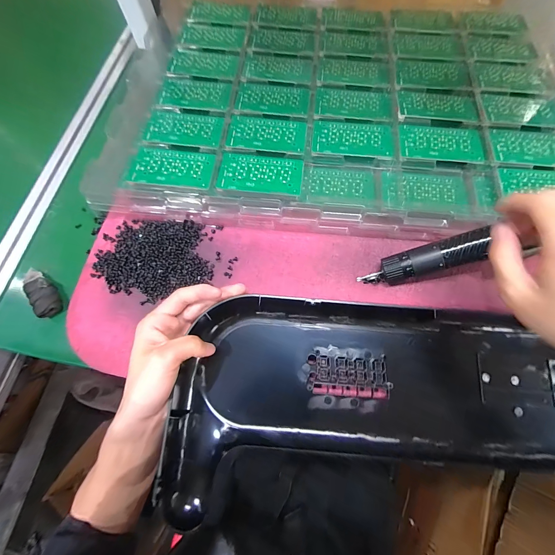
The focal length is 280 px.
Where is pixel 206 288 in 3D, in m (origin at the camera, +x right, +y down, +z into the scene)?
(-0.067, 0.011, 0.269)

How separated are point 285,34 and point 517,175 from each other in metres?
0.417

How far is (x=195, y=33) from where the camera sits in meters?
0.471

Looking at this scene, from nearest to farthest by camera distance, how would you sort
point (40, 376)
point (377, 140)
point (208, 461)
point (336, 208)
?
1. point (208, 461)
2. point (336, 208)
3. point (377, 140)
4. point (40, 376)

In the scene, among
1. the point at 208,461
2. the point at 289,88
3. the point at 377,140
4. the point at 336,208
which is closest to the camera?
the point at 208,461

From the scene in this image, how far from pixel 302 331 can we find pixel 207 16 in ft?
1.833

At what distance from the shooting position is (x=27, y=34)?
963 millimetres

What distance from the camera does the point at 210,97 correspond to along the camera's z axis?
423mm

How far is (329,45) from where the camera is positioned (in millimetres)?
459

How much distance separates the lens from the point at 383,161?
0.375 m

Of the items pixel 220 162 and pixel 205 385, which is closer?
pixel 205 385

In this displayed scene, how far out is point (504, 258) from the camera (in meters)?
0.217

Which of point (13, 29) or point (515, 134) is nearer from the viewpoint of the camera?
point (515, 134)

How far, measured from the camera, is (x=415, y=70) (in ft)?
1.424

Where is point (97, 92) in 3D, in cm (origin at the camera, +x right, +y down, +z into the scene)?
(-32.1, -33.0, 50.6)

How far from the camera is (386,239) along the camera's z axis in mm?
373

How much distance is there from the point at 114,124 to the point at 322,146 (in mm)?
304

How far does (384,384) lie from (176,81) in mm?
503

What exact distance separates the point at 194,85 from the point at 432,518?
0.868 metres

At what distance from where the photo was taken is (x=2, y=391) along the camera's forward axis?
399 mm

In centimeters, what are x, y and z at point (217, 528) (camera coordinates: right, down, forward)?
(-7.1, 29.7, 33.6)

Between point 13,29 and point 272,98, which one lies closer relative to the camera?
point 272,98

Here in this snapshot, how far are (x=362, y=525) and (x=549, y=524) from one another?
24.6 centimetres
